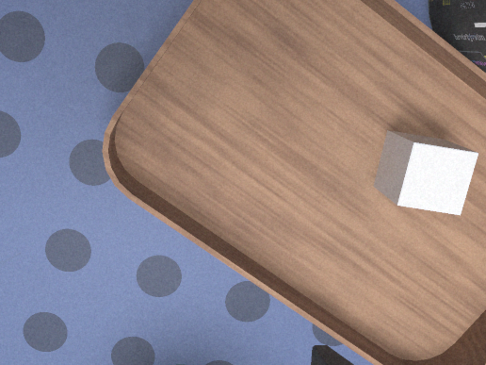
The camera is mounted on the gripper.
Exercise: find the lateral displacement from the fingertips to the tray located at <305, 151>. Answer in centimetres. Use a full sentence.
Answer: In the left-right direction, the tray is displaced from the claw by 7.4 cm to the right.
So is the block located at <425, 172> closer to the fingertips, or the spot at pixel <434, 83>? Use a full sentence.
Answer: For the block located at <425, 172> versus the spot at pixel <434, 83>, the item nearer the tool tip is the block located at <425, 172>.
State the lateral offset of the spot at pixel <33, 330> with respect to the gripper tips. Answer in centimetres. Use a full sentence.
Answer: The left/right displacement of the spot at pixel <33, 330> relative to the tool tip is 6.3 cm to the left.
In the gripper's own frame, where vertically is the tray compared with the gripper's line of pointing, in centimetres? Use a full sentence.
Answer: Viewed through the wrist-mounted camera, the tray is displaced vertically from the gripper's boresight by 1.4 cm up.
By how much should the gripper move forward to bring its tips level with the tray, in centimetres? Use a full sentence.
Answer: In the pointing direction, the distance still to close between the jaws and the tray is 13.0 cm.
